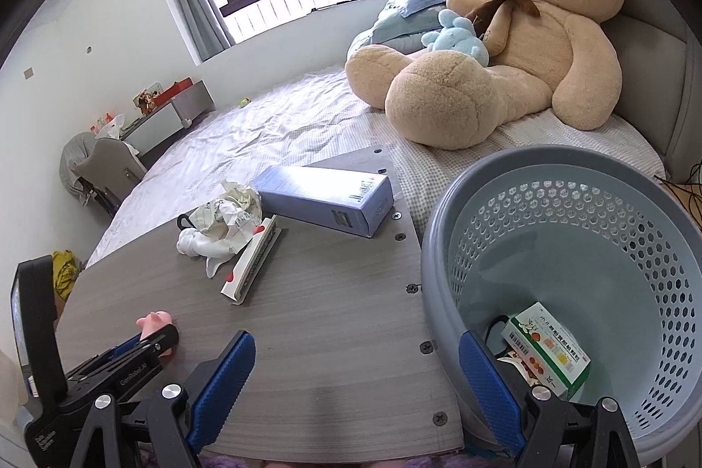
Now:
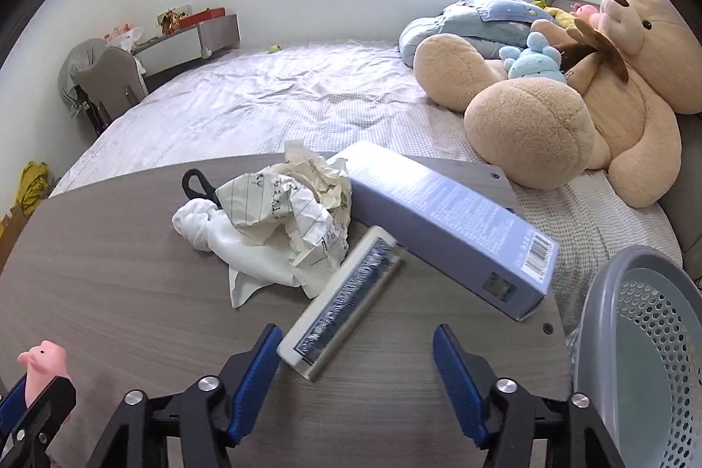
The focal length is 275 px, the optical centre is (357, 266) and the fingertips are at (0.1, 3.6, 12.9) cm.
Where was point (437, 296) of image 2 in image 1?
[314, 238]
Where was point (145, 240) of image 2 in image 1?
[162, 265]
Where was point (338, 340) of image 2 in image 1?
[252, 276]
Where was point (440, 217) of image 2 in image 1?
[300, 192]
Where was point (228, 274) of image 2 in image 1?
[206, 262]
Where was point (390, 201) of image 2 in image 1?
[277, 194]
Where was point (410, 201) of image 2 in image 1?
[286, 190]
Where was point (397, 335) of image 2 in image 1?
[291, 264]
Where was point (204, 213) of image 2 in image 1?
[190, 234]
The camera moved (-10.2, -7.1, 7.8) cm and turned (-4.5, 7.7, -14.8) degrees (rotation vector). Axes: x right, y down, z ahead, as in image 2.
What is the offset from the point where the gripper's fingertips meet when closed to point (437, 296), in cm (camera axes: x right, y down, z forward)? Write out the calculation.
In image 1: (314, 238)
Lens distortion: small
Without the rotation = (314, 238) rotated by (4.5, -7.7, 14.8) degrees = (287, 200)
Disparity in x = 287 - 437 = -150 px
Pixels from centre = 287 - 357 = -70 px
Depth = (focal length × move right - pixels from centre × move ahead) / disparity = (275 × (-10.2) - (-70) × 7.8) / (-150) = (-2805 - (-546)) / (-150) = -2259 / (-150) = 15.1 cm
Right of the camera ≈ 4.5 cm
Down from the camera ≈ 1.7 cm
From the fingertips = (right, down, depth) - fingertips = (4.5, 1.7, 15.1) - (0.1, 3.6, 12.9) = (4.4, -1.9, 2.2) cm
Is that point where the fingertips would close? no
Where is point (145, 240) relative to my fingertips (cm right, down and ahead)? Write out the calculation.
In image 1: (162, 265)
Lens distortion: too large to triangulate
Estimated depth ≈ 17.2 cm
Right of the camera ≈ -17.1 cm
Down from the camera ≈ -2.1 cm
From the fingertips = (right, down, depth) - fingertips = (-17.1, -2.1, 17.2) - (0.1, 3.6, 12.9) = (-17.2, -5.7, 4.3) cm
Is that point where the fingertips would close? no
